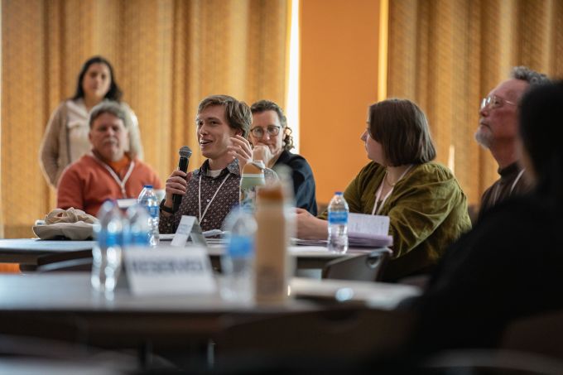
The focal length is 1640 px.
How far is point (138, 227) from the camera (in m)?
4.90
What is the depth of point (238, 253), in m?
3.71
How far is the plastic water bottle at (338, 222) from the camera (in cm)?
650.0
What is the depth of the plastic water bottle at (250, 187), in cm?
695.6
